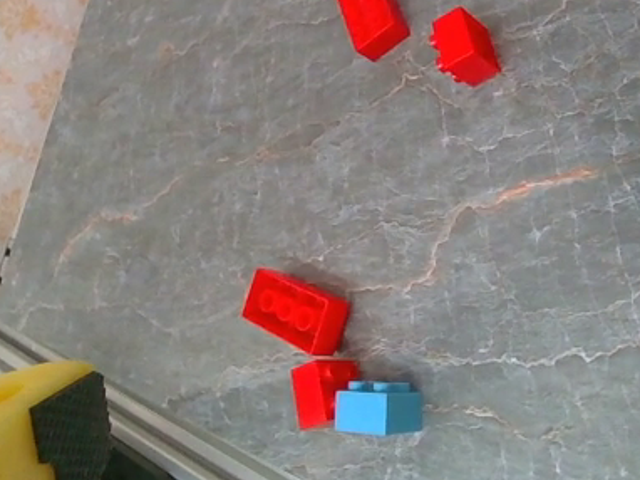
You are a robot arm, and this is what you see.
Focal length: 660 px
**Question:** The blue lego @ (374, 408) — how long is it, in cm? Digits only.
**Answer:** 4.3

**Question:** The red lego @ (374, 19) — depth, in cm? Digits only.
**Answer:** 40.6

**Question:** Checking: how far is the blue lego @ (374, 408) from my camera right now, in cm? Digits only.
**Answer:** 31.8

